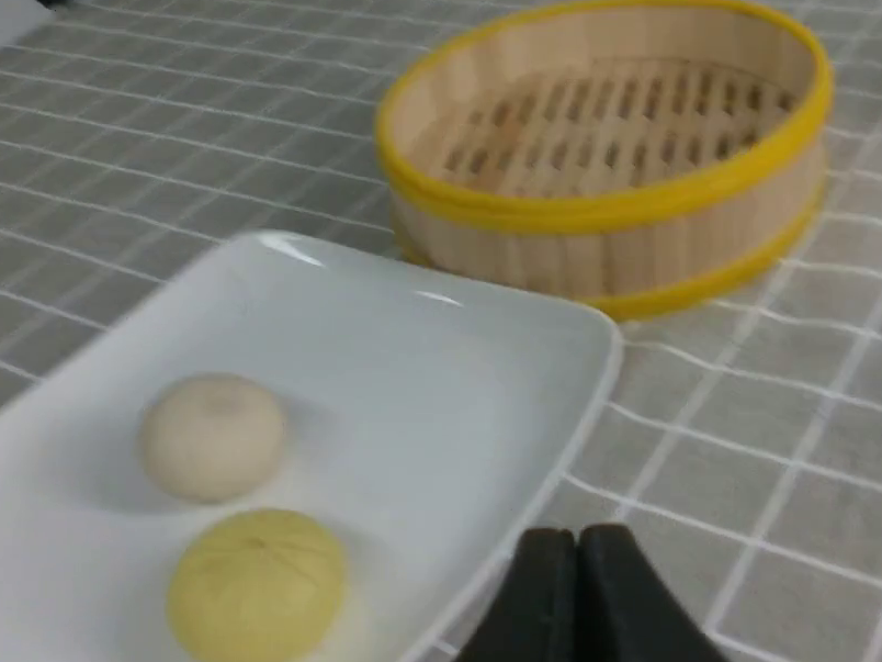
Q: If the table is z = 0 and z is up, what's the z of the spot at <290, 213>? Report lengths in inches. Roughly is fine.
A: 0 inches.
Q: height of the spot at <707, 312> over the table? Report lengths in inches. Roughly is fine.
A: 0 inches.
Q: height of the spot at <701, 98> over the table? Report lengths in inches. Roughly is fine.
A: 1 inch.
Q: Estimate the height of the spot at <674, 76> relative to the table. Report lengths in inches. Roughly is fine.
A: 1 inch.
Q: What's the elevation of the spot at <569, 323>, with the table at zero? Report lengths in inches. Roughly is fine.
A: 1 inch.
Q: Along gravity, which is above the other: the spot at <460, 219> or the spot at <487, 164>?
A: The spot at <460, 219>.
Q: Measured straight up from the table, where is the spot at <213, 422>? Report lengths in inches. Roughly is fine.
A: 2 inches.
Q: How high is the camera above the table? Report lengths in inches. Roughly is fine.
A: 11 inches.
